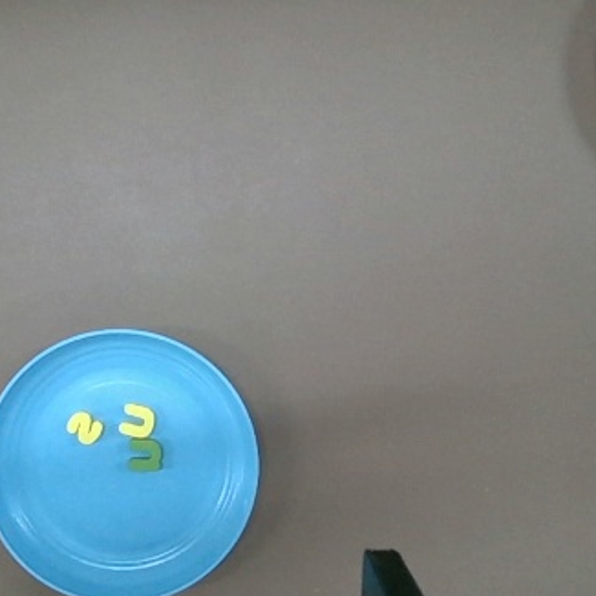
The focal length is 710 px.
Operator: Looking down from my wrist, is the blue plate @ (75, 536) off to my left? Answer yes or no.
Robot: yes
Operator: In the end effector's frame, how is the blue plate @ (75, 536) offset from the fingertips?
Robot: 8.2 centimetres to the left, 14.4 centimetres down and 34.2 centimetres forward
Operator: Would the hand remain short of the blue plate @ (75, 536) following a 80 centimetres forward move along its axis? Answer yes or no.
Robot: no
